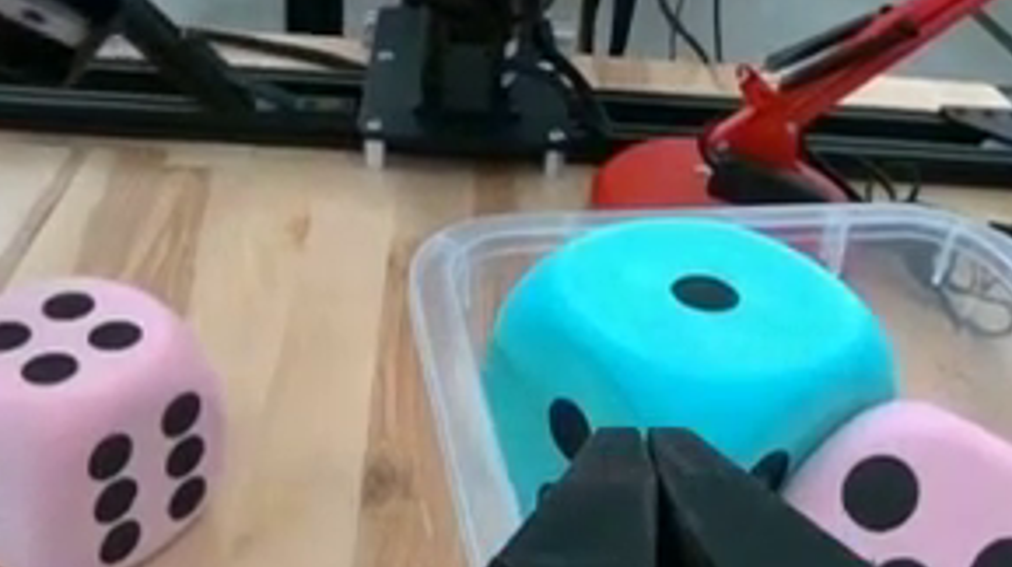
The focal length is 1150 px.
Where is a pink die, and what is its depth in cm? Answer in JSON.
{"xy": [64, 411], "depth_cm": 35.3}
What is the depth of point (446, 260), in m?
0.314
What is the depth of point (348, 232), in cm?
60.7
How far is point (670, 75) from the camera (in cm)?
79.7
